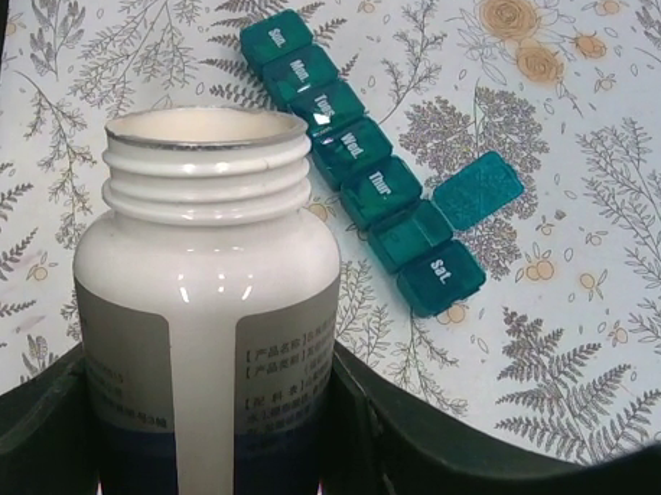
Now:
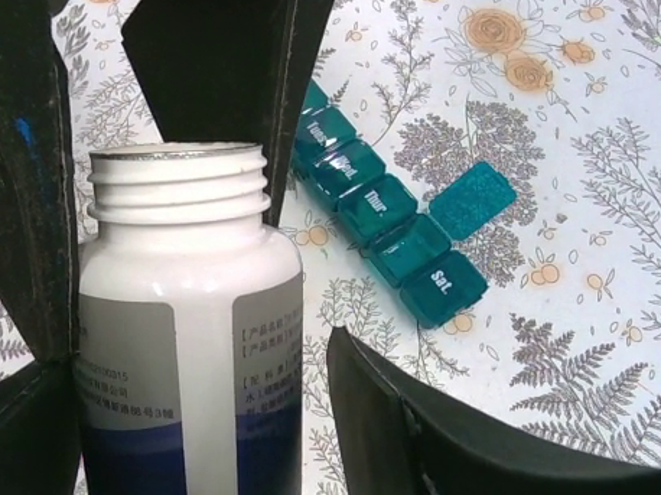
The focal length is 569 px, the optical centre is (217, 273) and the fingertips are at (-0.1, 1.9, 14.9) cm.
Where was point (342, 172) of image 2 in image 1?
[348, 150]
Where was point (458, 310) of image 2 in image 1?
[453, 301]
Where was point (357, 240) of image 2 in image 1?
[357, 221]
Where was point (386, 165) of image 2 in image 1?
[392, 146]
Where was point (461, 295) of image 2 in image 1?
[458, 285]
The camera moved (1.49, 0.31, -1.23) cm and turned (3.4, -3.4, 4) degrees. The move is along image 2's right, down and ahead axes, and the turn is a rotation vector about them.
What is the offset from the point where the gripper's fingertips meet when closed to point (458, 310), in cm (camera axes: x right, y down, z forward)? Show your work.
Match in image 1: (453, 301)
Lens distortion: small
Without the rotation = (453, 301) rotated by (-3.4, 3.4, -4) degrees = (497, 318)
Disparity in x = 497 - 458 = 39 px
Pixels from centre = 497 - 217 = 280 px
Depth = (focal length * move right - pixels from centre * move ahead) / disparity = (569 * 1.49 - 280 * (-1.23)) / 39 = (847.81 - (-344.4)) / 39 = 1192.21 / 39 = 30.6 cm
Right of the camera = (x - centre x) * depth / focal length = (458 - 217) * 30.6 / 569 = 13.0 cm
Down from the camera = (y - centre y) * depth / focal length = (310 - 273) * 30.6 / 569 = 2.0 cm
From the fingertips = (right, down, depth) - fingertips = (13.0, 2.0, 30.6) - (-0.1, 1.9, 14.9) = (13.1, 0.1, 15.7) cm
Would closing now pinch that exact spot? no
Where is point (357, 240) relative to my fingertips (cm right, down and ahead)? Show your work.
Match in image 1: (357, 221)
Lens distortion: small
Without the rotation = (357, 221) rotated by (-3.4, 3.4, -4) degrees = (390, 243)
Disparity in x = 390 - 357 = 33 px
Pixels from centre = 390 - 217 = 173 px
Depth = (focal length * move right - pixels from centre * move ahead) / disparity = (569 * 1.49 - 173 * (-1.23)) / 33 = (847.81 - (-212.79)) / 33 = 1060.6 / 33 = 32.1 cm
Right of the camera = (x - centre x) * depth / focal length = (357 - 217) * 32.1 / 569 = 7.9 cm
Down from the camera = (y - centre y) * depth / focal length = (240 - 273) * 32.1 / 569 = -1.9 cm
From the fingertips = (right, down, depth) - fingertips = (7.9, -1.9, 32.1) - (-0.1, 1.9, 14.9) = (8.0, -3.8, 17.2) cm
Would closing now pinch that exact spot? no
